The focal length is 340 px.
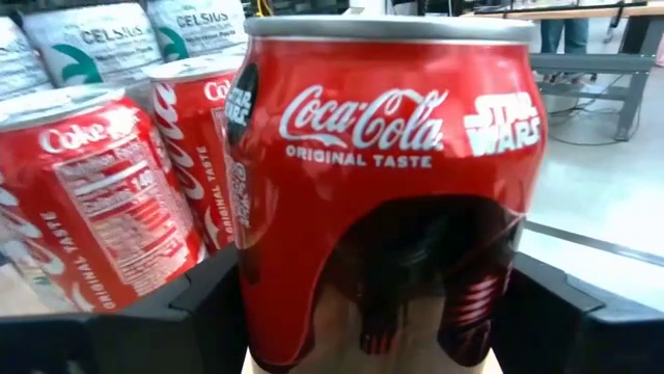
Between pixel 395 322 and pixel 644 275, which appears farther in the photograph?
pixel 644 275

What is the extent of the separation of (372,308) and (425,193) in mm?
26

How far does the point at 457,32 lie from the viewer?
0.186 ft

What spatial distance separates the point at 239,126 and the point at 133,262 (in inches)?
4.26

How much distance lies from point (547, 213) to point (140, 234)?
1.896 m

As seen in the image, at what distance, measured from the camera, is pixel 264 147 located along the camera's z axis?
0.063 metres

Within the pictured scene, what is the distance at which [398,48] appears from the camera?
0.057 metres

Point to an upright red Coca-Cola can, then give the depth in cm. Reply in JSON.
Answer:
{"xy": [379, 178], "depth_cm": 5.9}

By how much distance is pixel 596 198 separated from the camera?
1717 millimetres

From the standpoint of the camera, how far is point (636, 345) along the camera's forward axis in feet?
0.166

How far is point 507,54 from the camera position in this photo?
61mm

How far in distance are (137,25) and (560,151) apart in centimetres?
254.4

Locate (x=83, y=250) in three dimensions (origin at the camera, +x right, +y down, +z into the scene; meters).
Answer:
(-0.099, 0.025, 0.130)

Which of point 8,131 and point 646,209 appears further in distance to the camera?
point 646,209

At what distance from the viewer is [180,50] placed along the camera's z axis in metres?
0.193

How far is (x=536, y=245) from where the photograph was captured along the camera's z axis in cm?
148.8

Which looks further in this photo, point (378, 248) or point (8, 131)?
point (8, 131)

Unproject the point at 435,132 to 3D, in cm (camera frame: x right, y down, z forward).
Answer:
(1.7, -0.9, 5.7)
